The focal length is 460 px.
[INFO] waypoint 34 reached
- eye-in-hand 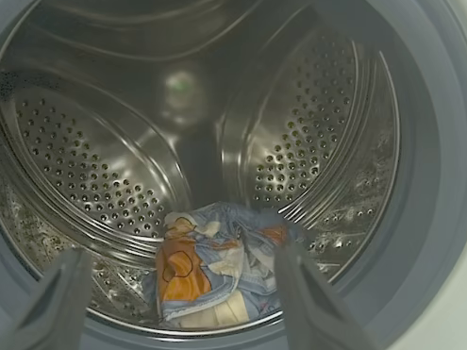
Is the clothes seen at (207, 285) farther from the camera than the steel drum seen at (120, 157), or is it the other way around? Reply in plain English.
Between the clothes seen at (207, 285) and the steel drum seen at (120, 157), the one lying at greater depth is the steel drum.
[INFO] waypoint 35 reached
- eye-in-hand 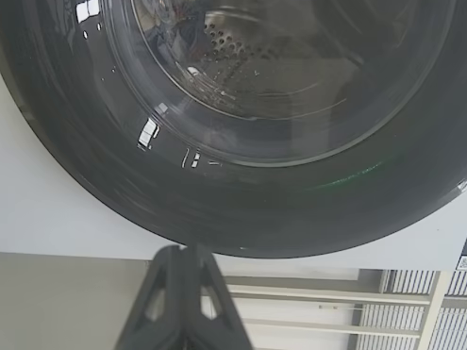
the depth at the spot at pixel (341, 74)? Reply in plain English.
From where the picture was taken, the spot at pixel (341, 74) is about 421 millimeters away.
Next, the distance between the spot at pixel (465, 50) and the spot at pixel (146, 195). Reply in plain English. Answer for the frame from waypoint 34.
The direct distance between the spot at pixel (465, 50) and the spot at pixel (146, 195) works out to 407 millimeters.
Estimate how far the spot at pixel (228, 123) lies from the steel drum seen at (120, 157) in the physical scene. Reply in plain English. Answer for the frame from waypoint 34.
The actual distance between the steel drum seen at (120, 157) and the spot at pixel (228, 123) is close to 140 millimeters.
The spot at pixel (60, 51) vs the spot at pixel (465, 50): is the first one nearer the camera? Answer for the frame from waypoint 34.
Nope.
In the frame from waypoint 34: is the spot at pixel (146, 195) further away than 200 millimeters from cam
Yep.
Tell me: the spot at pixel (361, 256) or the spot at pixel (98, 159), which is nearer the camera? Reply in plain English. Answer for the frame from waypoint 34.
Between the spot at pixel (361, 256) and the spot at pixel (98, 159), the one that comes first in depth is the spot at pixel (361, 256).
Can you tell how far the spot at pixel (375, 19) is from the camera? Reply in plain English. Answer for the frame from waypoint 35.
The camera depth at the spot at pixel (375, 19) is 397 millimeters.
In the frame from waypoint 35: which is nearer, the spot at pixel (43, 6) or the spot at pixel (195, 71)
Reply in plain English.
In the depth comparison of the spot at pixel (43, 6) and the spot at pixel (195, 71), the closer one is the spot at pixel (43, 6).
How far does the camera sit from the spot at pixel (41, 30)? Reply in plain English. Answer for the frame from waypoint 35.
The estimated depth of the spot at pixel (41, 30) from the camera is 368 millimeters.
